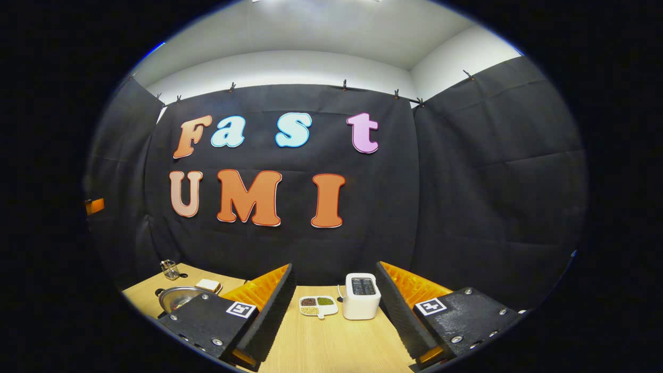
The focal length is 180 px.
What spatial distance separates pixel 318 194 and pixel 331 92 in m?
0.74

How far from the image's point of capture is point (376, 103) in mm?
997

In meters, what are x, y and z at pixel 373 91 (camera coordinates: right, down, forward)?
(0.292, -0.761, 1.006)

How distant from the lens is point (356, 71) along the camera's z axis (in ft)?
3.97

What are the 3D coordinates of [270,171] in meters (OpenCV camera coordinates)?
(-0.311, -0.087, 0.822)

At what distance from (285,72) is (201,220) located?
133.5 cm

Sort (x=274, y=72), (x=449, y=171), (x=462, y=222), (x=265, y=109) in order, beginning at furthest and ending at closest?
(x=274, y=72) → (x=265, y=109) → (x=449, y=171) → (x=462, y=222)

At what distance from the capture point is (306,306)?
0.52 meters

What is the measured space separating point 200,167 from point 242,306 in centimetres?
103.2

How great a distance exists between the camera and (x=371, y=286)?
1.653 feet

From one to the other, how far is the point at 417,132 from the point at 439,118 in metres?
0.21

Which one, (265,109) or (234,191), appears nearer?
(234,191)

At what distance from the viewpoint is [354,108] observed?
3.148 ft

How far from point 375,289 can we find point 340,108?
3.470 feet

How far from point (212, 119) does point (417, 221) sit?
4.868 ft

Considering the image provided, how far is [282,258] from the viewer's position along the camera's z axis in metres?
0.80

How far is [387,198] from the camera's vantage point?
2.991 ft

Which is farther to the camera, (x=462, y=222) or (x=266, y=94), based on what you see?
(x=266, y=94)

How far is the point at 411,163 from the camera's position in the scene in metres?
0.95

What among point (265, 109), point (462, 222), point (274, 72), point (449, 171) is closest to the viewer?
point (462, 222)

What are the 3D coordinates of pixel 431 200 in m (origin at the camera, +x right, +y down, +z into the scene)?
(0.554, 0.083, 0.830)

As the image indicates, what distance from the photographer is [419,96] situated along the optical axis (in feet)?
4.39

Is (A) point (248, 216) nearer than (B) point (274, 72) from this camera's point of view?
Yes
